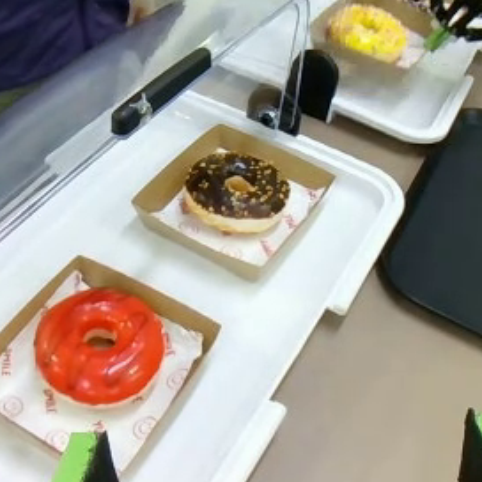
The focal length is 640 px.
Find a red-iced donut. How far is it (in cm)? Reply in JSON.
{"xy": [100, 341], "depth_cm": 44.5}
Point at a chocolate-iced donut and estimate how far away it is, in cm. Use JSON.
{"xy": [233, 190], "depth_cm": 56.0}
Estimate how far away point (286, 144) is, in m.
0.628
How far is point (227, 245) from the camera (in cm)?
54.0
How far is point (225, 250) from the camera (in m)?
0.536
